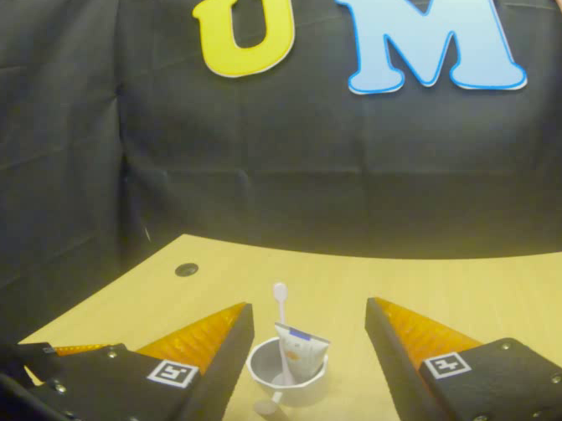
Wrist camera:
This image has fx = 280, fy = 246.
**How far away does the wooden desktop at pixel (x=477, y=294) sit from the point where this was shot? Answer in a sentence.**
The wooden desktop at pixel (x=477, y=294) is at a depth of 342 mm.

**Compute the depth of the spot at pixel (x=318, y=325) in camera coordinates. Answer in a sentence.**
Looking through the camera, the spot at pixel (x=318, y=325) is about 366 mm away.

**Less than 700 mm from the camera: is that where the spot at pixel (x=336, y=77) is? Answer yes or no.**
Yes

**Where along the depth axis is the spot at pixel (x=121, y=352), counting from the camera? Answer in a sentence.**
Relative to the camera, the spot at pixel (x=121, y=352) sits at a depth of 81 mm.

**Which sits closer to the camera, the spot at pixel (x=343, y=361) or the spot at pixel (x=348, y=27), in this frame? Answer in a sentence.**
Looking at the spot at pixel (x=343, y=361) and the spot at pixel (x=348, y=27), the camera sits closer to the spot at pixel (x=343, y=361).

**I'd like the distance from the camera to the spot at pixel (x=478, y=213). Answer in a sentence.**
In camera coordinates, the spot at pixel (x=478, y=213) has a depth of 442 mm.

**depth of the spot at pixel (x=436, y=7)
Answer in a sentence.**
In camera coordinates, the spot at pixel (x=436, y=7) has a depth of 316 mm.

